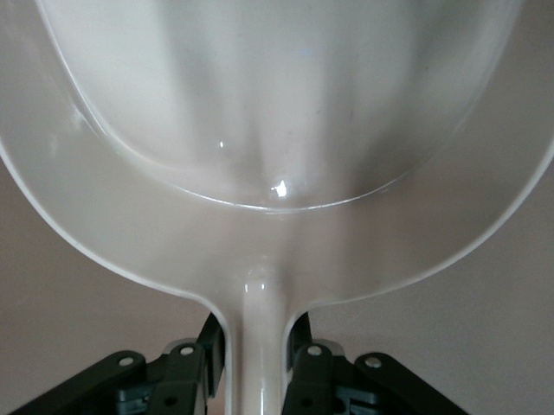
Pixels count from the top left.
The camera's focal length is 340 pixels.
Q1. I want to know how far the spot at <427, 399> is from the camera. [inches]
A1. Approx. 3.6 inches.

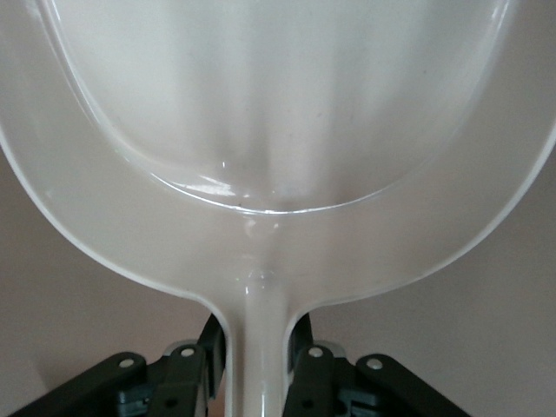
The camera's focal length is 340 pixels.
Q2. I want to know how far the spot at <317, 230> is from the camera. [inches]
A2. Approx. 7.2 inches.

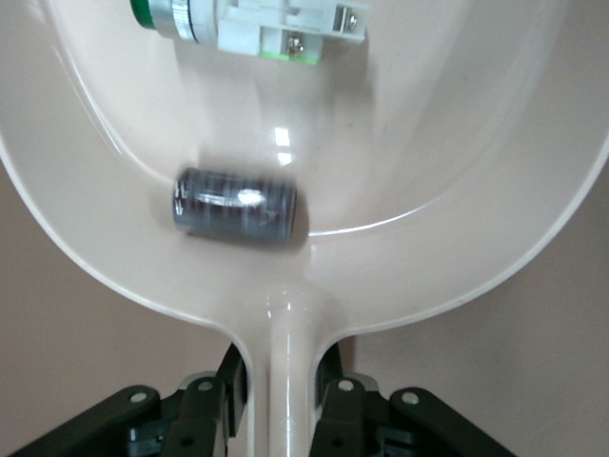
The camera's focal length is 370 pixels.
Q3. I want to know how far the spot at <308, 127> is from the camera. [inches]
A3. Approx. 7.1 inches.

